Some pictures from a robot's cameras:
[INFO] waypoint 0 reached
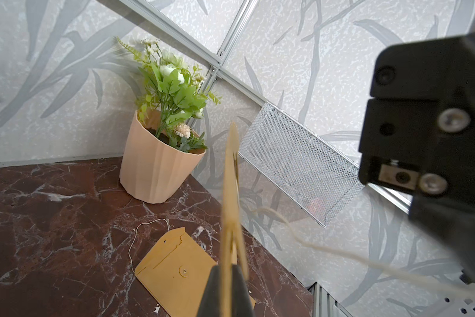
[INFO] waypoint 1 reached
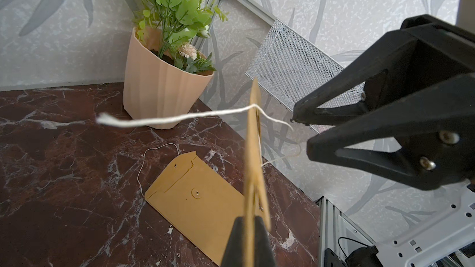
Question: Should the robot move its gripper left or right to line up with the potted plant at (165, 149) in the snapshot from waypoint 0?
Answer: left

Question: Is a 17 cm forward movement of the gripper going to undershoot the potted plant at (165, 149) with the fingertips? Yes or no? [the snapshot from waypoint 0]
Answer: Yes.

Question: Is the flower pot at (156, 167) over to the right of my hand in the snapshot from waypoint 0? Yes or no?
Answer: No.

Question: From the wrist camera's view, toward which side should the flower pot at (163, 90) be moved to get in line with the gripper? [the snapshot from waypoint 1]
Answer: right

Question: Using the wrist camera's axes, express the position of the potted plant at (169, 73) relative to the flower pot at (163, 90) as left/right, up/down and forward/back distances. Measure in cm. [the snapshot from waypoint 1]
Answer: 2.2 to the right, then 3.0 up, then 2.2 back

